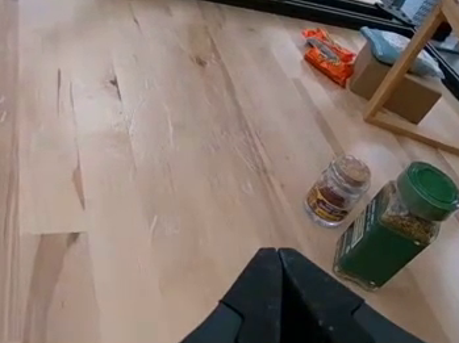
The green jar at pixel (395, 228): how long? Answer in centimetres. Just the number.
10.8
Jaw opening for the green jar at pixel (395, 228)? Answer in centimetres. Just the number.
4.9
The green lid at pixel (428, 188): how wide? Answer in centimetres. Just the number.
4.1
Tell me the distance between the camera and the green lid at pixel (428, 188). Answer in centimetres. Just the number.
29.0
